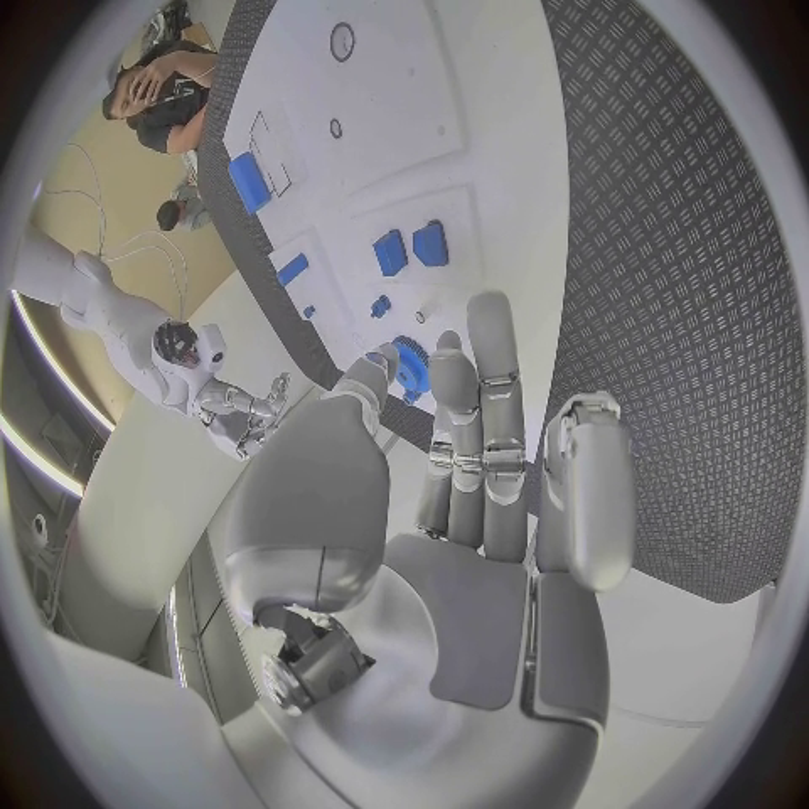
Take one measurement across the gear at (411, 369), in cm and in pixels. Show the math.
True size ≈ 7.1 cm
Endpoints: (409, 338), (415, 402)
Size in pixels = sqrt((415 - 409)^2 + (402 - 338)^2) = 64 px
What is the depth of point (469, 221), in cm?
11.2
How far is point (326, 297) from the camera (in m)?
0.26
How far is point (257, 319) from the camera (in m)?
1.01
